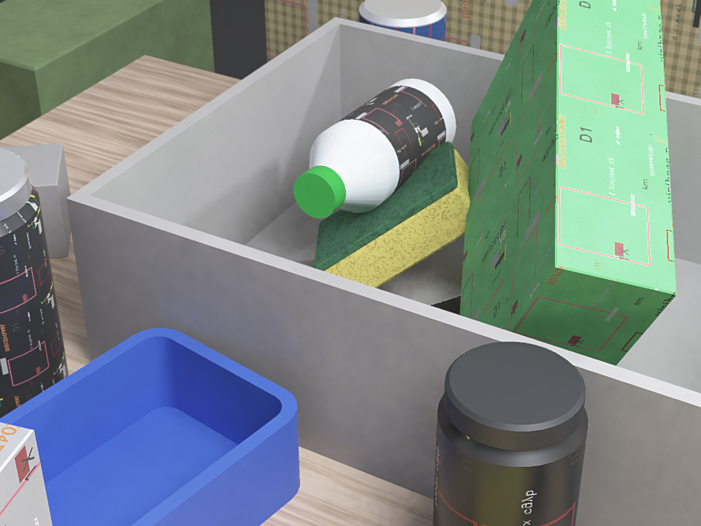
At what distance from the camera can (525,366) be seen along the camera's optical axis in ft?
1.893

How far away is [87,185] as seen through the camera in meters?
0.732

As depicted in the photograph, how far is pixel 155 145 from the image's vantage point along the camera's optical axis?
0.773m

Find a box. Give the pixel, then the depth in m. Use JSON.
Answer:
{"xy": [573, 181], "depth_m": 0.612}

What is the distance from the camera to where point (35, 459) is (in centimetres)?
47.5

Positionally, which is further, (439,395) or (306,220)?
(306,220)

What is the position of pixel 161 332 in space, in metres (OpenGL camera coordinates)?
(-0.108, -0.039, -0.723)

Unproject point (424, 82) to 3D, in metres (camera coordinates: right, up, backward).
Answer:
(0.050, 0.123, -0.861)

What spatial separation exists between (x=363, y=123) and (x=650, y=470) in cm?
30.4

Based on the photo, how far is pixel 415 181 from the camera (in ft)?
2.667

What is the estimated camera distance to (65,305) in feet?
2.755

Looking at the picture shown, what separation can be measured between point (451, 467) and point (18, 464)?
200mm

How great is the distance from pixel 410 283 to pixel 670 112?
0.670 feet

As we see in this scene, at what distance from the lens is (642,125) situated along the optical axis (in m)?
0.644

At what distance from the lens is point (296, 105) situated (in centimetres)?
90.4

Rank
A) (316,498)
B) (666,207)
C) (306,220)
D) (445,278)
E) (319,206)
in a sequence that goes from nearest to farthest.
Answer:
(666,207), (316,498), (319,206), (445,278), (306,220)

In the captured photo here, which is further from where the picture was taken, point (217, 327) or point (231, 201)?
point (231, 201)

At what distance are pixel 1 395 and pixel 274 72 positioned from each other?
0.291 m

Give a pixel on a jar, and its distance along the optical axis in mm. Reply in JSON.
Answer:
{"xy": [510, 438], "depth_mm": 546}
